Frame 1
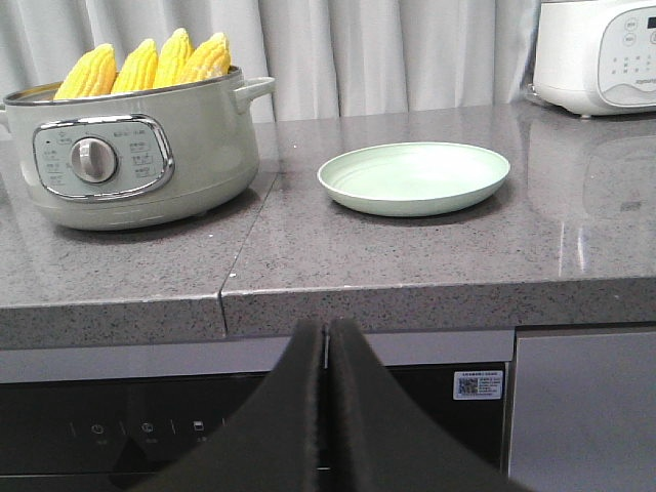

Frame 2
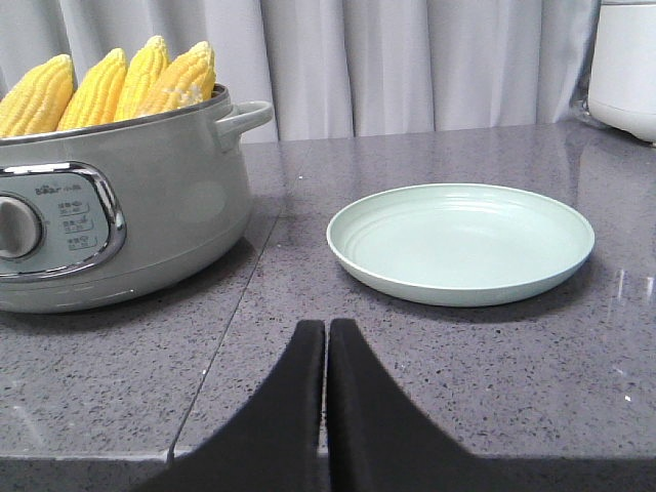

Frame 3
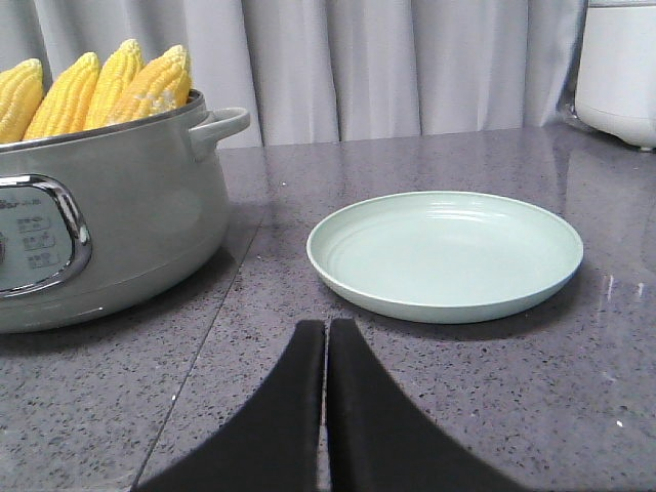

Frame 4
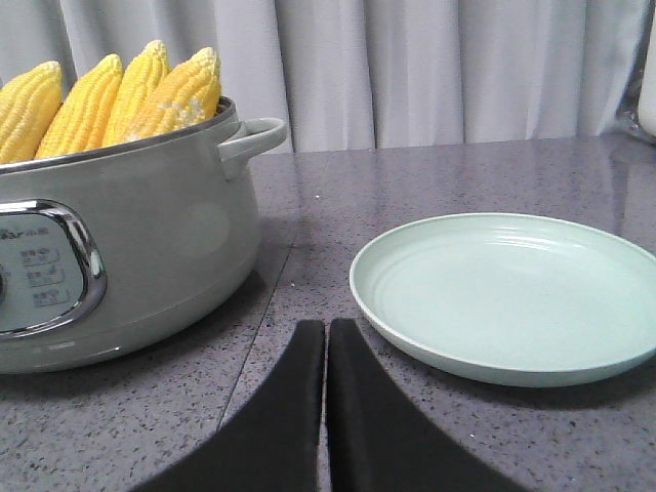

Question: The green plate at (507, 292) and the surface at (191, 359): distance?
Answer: About 8 inches

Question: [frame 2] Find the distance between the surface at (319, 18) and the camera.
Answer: About 30 inches

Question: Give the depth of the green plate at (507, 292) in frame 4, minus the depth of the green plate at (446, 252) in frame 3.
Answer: -2 inches

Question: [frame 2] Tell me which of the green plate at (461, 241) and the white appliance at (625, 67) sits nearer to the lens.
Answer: The green plate

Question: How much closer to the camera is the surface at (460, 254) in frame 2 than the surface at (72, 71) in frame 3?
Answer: 3 inches

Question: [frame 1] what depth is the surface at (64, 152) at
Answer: About 18 inches

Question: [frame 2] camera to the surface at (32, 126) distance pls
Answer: About 17 inches

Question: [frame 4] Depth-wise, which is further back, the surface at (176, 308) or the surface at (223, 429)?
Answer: The surface at (176, 308)

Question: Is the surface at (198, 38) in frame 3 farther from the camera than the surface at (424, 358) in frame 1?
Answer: Yes

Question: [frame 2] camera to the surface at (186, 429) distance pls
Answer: About 10 inches

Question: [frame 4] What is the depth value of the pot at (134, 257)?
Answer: About 11 inches

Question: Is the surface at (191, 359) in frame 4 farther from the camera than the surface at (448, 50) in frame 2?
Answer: No

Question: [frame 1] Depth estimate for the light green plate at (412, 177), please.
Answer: About 22 inches

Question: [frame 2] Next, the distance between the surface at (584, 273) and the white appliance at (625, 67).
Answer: About 15 inches

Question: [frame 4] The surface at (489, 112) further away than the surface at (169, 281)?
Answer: Yes

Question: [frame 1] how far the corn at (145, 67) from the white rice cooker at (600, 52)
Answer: About 23 inches

